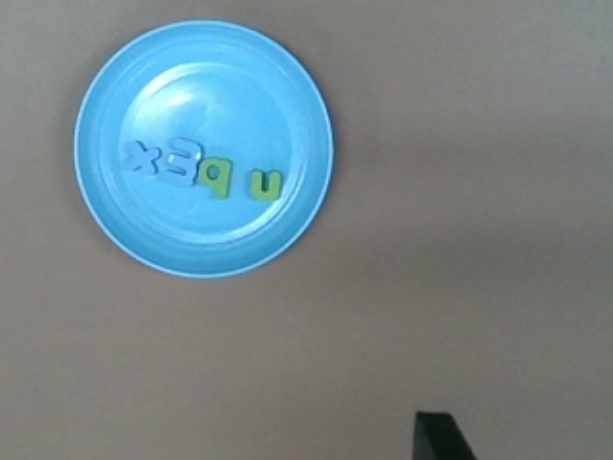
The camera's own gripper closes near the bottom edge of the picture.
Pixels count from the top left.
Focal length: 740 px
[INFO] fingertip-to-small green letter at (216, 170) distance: 0.43 m
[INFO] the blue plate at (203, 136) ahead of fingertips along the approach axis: 0.43 m
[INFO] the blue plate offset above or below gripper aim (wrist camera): up by 0.05 m
